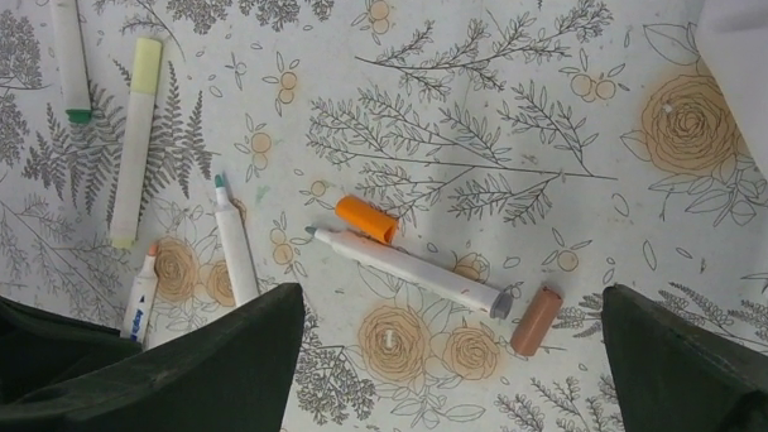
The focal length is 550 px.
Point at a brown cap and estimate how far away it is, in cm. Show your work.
Pixel: (536, 320)
Endpoints: (518, 354), (553, 290)
Apparent span = sqrt((553 - 518)^2 + (354 - 290)^2) = 73 px
Real span ≈ 3.3 cm
Depth = focal length * real span / apparent span = 550 * 3.3 / 73 = 24.9 cm
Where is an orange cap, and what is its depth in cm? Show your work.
Pixel: (366, 219)
Endpoints: (336, 203), (394, 234)
Apparent span = sqrt((394 - 336)^2 + (234 - 203)^2) = 66 px
Real span ≈ 3.2 cm
Depth = focal length * real span / apparent span = 550 * 3.2 / 66 = 26.7 cm
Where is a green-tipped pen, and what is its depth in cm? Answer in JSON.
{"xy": [233, 253], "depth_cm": 29.4}
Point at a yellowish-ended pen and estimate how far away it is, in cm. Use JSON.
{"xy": [135, 143], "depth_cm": 31.8}
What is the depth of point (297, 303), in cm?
14.6
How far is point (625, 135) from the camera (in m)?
0.233
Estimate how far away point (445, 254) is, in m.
0.265
